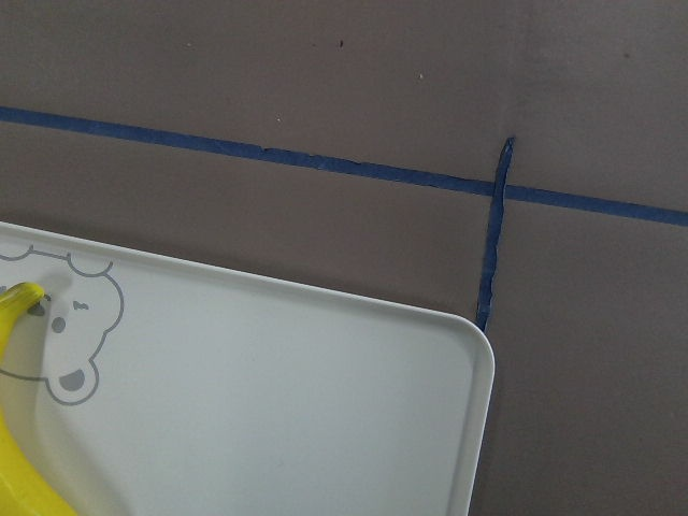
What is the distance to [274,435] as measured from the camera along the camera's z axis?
1.102 ft

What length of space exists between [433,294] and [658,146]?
0.19m

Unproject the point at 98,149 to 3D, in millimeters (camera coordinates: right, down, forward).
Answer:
(-170, -77, 345)

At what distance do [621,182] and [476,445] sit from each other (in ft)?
0.69

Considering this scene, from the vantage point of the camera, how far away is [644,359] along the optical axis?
0.35 meters

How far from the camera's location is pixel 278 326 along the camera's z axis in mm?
340

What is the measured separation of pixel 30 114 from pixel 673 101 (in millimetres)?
453

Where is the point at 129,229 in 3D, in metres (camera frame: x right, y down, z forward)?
(-0.147, -0.022, 0.343)

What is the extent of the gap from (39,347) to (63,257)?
6.3cm

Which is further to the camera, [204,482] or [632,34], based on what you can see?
[632,34]

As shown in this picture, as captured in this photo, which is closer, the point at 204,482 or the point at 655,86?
the point at 204,482

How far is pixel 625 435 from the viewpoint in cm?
34.3

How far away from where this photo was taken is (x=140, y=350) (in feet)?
1.11

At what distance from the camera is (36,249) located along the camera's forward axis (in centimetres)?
33.9

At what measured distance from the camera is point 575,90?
1.163 feet

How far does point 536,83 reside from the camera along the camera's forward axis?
13.94 inches

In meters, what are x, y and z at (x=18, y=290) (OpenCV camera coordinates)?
(-0.209, 0.019, 0.320)

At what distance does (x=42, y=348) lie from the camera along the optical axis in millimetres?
336

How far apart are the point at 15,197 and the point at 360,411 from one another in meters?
0.28

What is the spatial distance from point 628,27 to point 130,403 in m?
0.44
